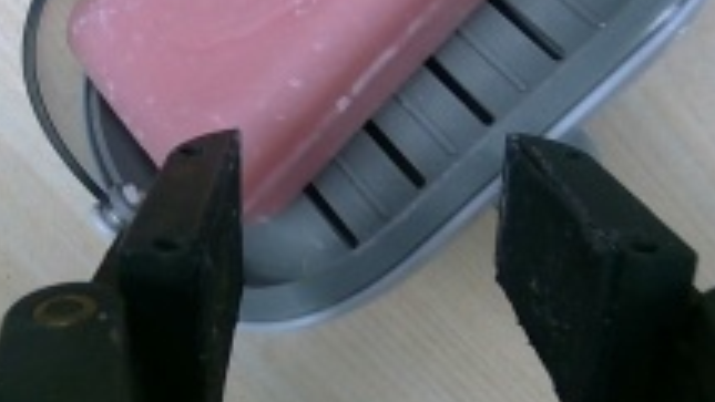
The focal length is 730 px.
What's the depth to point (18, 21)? From the viewpoint of this photo, point (18, 21) is 17.4 cm away.
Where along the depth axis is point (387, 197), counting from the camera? Relative to the camera, point (387, 197) sits at a depth of 15.1 cm.
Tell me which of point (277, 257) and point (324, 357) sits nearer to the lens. Of point (324, 357) and point (277, 257), the one nearer the lens is point (277, 257).
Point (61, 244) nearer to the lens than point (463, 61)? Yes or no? no
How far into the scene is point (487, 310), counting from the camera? Looking through the camera, point (487, 310) is about 18.5 cm away.
